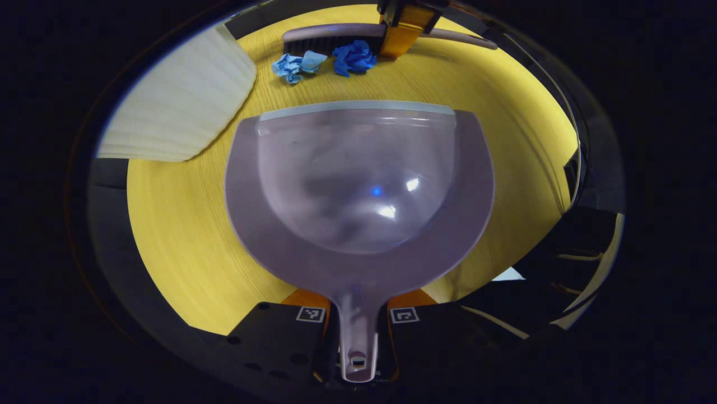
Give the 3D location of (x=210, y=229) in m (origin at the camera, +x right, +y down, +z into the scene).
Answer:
(-0.165, 0.032, 0.149)

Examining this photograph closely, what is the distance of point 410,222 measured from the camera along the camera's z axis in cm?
14.0

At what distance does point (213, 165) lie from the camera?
147 millimetres

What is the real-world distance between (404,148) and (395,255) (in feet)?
0.319

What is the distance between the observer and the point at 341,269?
0.122 m

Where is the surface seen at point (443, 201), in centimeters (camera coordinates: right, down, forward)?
(7.2, -0.3, 13.8)

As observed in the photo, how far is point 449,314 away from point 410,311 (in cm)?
2.1

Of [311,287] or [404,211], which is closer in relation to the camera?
[311,287]

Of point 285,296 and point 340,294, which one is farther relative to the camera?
point 285,296

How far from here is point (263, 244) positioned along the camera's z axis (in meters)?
0.114

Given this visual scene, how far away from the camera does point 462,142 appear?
13.3 centimetres

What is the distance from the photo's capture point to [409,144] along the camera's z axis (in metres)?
0.138

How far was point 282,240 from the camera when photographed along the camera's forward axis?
5.06 inches

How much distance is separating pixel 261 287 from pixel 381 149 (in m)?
0.192

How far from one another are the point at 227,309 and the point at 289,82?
32.4 centimetres

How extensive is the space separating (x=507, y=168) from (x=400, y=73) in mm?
168

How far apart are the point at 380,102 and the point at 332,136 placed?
0.179ft

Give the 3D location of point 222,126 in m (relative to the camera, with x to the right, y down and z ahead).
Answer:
(-0.144, -0.094, 0.132)

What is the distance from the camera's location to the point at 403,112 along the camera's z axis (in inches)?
5.20

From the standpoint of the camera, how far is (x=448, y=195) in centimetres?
13.7
